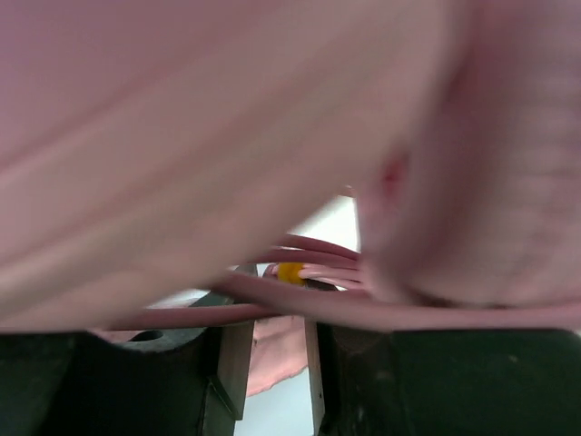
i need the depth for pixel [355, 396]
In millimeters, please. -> Roughly 52 millimeters.
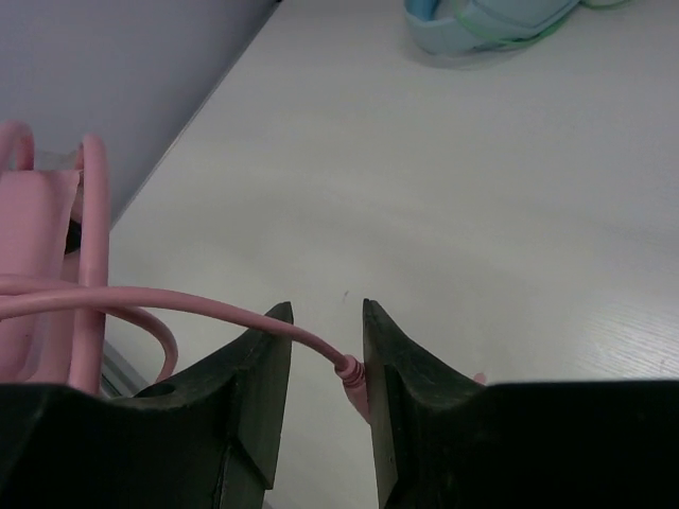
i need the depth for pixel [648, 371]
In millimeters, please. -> Roughly 280 millimeters.
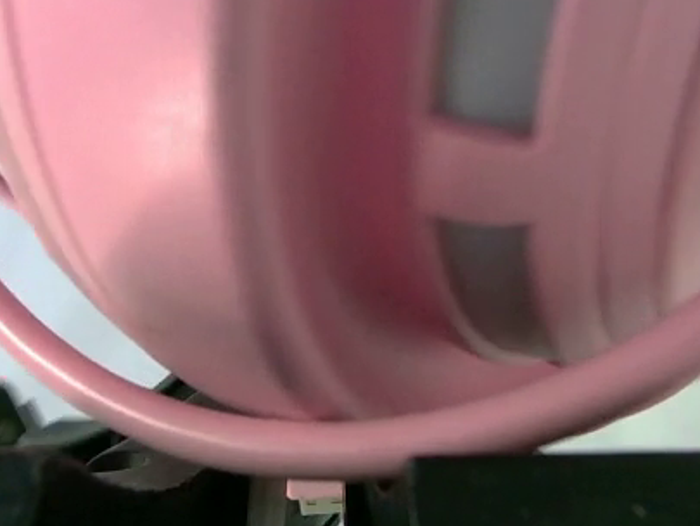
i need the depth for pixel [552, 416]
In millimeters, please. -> Roughly 68 millimeters.
